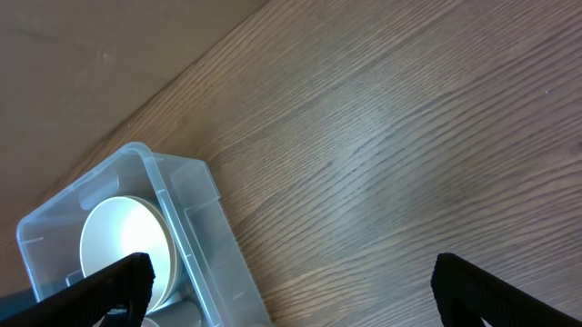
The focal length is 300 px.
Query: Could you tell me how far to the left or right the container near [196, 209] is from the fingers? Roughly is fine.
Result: 13 centimeters to the left
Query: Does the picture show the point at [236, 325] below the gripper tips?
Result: yes
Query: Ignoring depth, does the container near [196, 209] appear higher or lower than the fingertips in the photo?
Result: higher
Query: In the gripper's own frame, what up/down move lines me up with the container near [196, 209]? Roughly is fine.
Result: 16 centimeters down
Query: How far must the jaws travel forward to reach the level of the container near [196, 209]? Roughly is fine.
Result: about 27 centimeters
